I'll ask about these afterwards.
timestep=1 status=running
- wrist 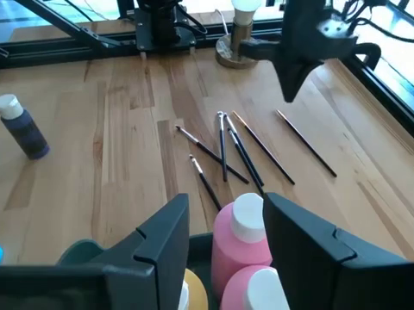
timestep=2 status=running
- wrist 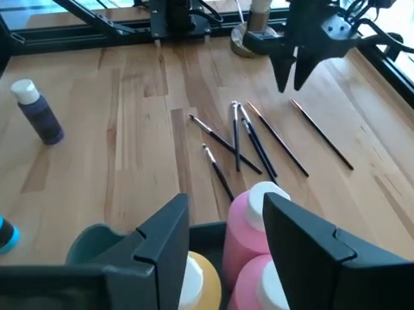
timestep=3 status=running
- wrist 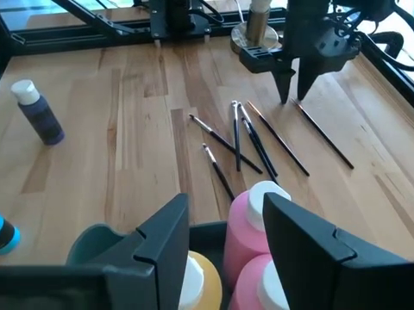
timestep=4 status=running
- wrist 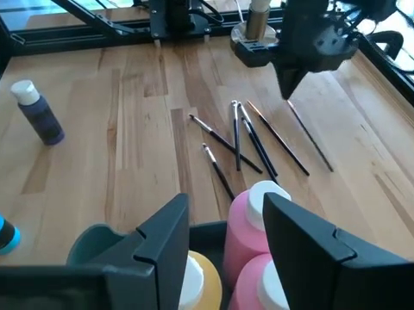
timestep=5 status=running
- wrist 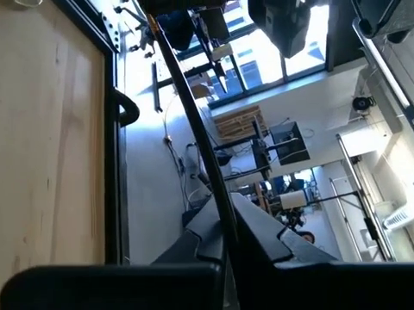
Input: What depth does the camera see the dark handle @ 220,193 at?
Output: Approx. 8.1 centimeters.
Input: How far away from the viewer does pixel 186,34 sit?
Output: Approx. 285.8 centimeters.
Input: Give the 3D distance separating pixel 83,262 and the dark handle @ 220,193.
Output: Approx. 33.9 centimeters.
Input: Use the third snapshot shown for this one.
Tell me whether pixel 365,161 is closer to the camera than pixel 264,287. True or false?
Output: False.
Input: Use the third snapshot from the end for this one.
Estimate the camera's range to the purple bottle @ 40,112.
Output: Approx. 37.9 centimeters.
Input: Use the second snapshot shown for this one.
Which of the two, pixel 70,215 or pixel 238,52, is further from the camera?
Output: Pixel 238,52.
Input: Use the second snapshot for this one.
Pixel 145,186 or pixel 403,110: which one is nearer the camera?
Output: Pixel 145,186.
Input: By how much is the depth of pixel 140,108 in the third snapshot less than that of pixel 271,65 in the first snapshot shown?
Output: 11.3 centimeters.
